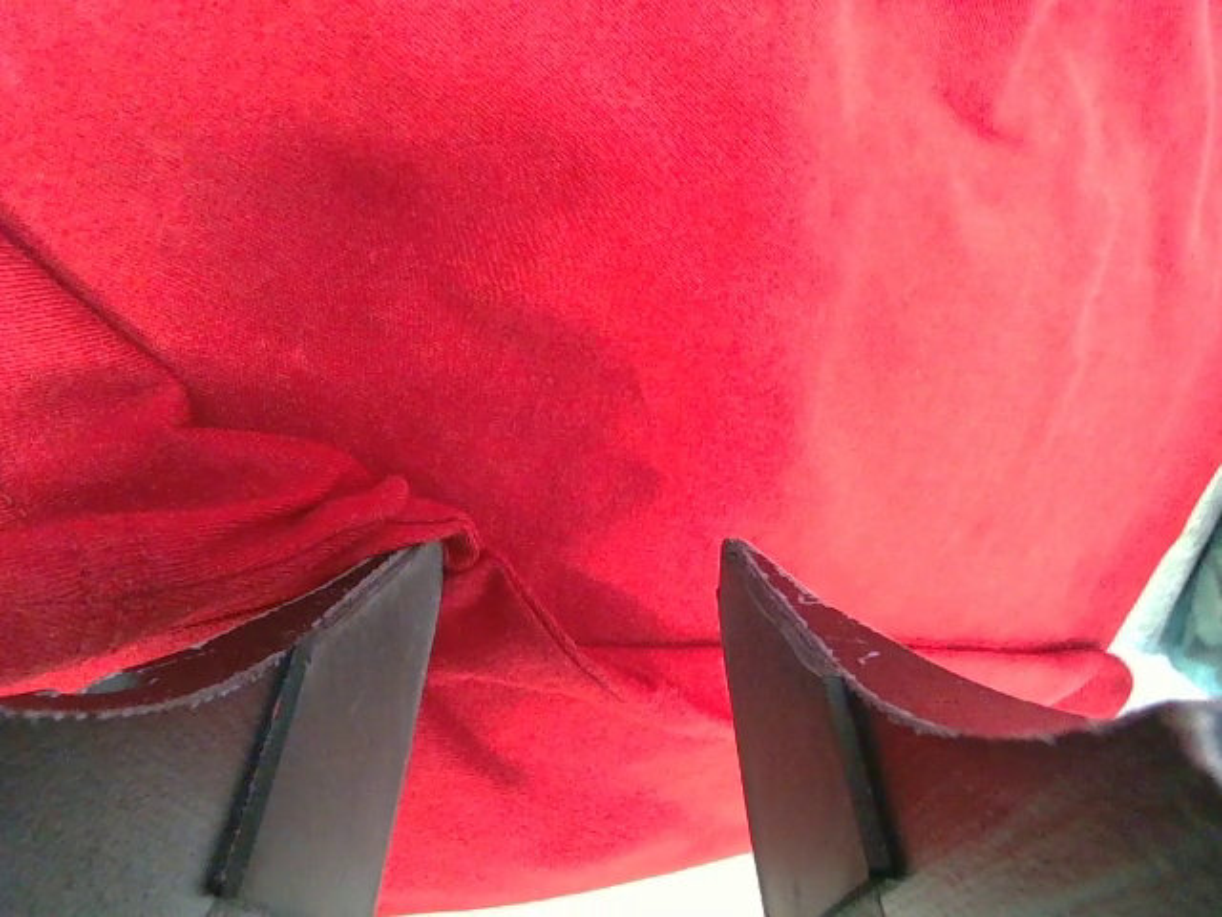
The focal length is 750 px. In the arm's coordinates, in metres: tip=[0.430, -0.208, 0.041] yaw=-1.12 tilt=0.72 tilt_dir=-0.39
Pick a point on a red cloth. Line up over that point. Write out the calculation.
Red cloth: pixel (604, 287)
Where the gripper would land: (532, 511)
Offset right in the picture ≈ 0.015 m
Offset up in the picture ≈ 0.048 m
Picture right, in the arm's axes = (cos(yaw), sin(yaw)) = (cos(-1.12), sin(-1.12)) = (0.436, -0.900)
Picture up, in the arm's axes = (-sin(yaw), cos(yaw)) = (0.900, 0.436)
Move = offset right × picture right + offset up × picture up = 0.015 × (0.436, -0.900) + 0.048 × (0.900, 0.436) = (0.050, 0.007) m
New position = tip + move = (0.430, -0.208) + (0.050, 0.007) = (0.480, -0.201) m
Length of the move = √(0.050² + 0.007²) = 0.050 m
Already lined up (within 0.02 m)? 0.050 ≥ 0.02, so no
